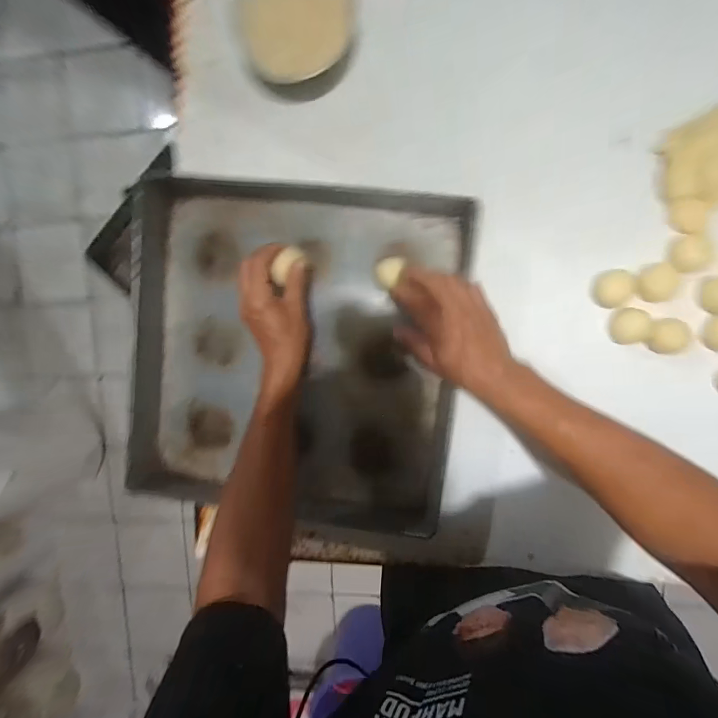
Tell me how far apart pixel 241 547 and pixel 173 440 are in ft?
0.922

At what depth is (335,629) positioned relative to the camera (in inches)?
56.25

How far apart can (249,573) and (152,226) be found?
46.7 cm

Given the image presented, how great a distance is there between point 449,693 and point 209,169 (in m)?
0.643

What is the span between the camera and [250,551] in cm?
36.0

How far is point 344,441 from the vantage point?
20.91 inches

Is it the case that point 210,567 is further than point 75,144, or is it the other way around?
point 75,144

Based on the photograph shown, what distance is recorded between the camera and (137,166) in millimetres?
1384

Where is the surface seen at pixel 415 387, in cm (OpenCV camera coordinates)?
(8.4, 4.3, 52.7)

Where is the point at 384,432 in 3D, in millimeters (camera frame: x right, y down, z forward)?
(38, 110, 531)

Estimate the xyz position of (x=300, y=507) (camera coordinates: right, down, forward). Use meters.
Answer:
(-0.090, 0.229, 0.546)

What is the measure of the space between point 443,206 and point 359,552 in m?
0.526

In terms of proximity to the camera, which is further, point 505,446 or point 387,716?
point 505,446

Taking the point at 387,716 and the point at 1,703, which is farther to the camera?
the point at 1,703

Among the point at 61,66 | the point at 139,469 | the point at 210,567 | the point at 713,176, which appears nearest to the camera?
the point at 210,567

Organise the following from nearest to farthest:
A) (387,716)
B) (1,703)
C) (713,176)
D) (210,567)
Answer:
(387,716)
(210,567)
(713,176)
(1,703)

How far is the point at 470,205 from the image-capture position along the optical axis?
17.58 inches

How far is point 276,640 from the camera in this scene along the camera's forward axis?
311 mm

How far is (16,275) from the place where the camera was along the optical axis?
4.732 ft

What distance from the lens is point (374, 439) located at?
1.744 feet

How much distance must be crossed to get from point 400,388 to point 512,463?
0.670 feet

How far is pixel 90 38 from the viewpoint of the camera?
118.4 cm

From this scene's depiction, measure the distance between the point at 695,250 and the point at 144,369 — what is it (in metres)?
0.776
